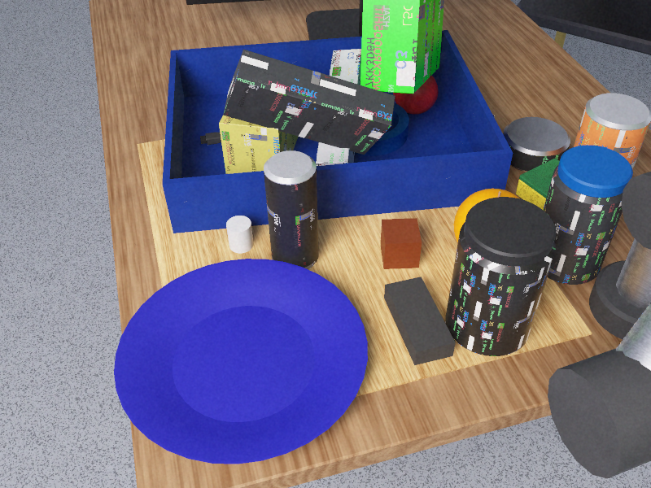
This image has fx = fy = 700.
Operator: Estimate the distance between the camera and the jar located at (500,275).
Robot: Around 60.5 cm.
Operator: Along the viewing direction, how far away is the plug located at (211,138)?
Robot: Somewhere near 93.7 cm.
Operator: Which would the camera see as farther away: the can located at (292,207) or pixel (115,324)?
Robot: Pixel (115,324) is more distant.
